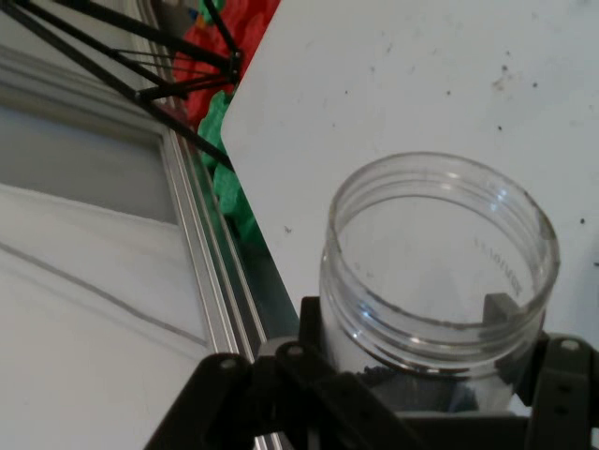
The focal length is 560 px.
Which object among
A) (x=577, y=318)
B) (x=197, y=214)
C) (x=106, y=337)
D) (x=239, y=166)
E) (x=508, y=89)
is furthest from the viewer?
(x=197, y=214)

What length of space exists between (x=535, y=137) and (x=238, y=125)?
0.482 metres

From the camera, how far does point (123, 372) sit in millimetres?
672

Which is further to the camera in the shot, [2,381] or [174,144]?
[174,144]

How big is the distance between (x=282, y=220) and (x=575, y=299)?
1.161 feet

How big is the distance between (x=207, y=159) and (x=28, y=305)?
0.412 m

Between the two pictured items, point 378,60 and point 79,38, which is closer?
point 378,60

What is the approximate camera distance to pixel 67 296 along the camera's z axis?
0.719 m

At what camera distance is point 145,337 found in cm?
72.9

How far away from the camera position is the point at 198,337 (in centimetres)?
76.5

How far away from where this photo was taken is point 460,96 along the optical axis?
17.81 inches

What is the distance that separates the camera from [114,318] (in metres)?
0.731

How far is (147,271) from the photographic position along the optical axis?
0.831m

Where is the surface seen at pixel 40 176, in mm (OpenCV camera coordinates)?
(-399, -75, 880)

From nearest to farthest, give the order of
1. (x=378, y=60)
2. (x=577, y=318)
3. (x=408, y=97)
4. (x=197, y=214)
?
1. (x=577, y=318)
2. (x=408, y=97)
3. (x=378, y=60)
4. (x=197, y=214)

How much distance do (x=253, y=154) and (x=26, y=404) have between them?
0.383 metres

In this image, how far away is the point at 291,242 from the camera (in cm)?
61.0

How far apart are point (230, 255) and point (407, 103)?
1.348 feet

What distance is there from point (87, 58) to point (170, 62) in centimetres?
52.4

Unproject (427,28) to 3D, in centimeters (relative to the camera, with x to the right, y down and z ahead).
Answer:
(11.3, -17.4, 50.4)

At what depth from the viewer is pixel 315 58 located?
0.654m

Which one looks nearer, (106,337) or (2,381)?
(2,381)

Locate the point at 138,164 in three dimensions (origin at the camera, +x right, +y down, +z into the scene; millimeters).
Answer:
(-299, -112, 1052)
